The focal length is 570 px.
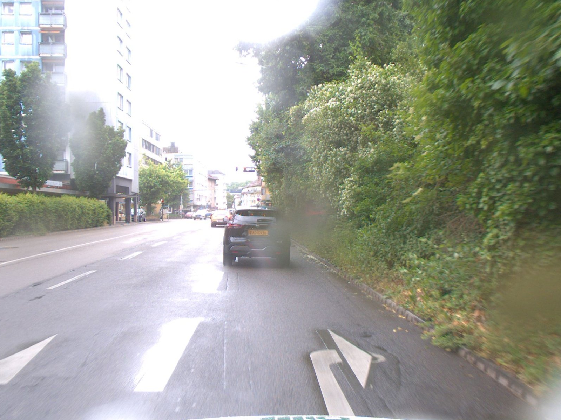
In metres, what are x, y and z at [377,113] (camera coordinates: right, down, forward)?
(2.64, -2.50, 15.46)

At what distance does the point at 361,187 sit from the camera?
45.9 ft

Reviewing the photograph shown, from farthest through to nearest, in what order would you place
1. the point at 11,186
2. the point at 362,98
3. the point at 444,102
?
the point at 11,186, the point at 362,98, the point at 444,102

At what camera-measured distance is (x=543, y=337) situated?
5.28 meters

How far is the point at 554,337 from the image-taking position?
502 centimetres

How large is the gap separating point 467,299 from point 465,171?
58.9 inches

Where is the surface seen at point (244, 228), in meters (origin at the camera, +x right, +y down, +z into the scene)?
(-0.92, 0.44, 14.46)

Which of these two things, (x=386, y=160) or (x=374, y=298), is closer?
(x=374, y=298)

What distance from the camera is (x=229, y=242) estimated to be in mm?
14445

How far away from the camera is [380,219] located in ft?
37.8

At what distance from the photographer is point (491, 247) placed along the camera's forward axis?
21.1 ft

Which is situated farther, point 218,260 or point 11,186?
point 11,186

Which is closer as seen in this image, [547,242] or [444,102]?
[547,242]

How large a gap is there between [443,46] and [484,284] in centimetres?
266

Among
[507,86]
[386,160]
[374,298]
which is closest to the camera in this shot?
[507,86]

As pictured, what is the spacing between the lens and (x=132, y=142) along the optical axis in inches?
2498

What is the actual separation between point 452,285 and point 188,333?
353 cm

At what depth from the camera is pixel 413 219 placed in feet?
37.2

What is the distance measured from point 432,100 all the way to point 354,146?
9.18 metres

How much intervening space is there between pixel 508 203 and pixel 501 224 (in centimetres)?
28

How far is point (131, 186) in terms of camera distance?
64132 millimetres

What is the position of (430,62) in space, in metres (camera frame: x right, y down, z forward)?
(1.77, -1.66, 6.68)

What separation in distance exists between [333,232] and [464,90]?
13.1 metres
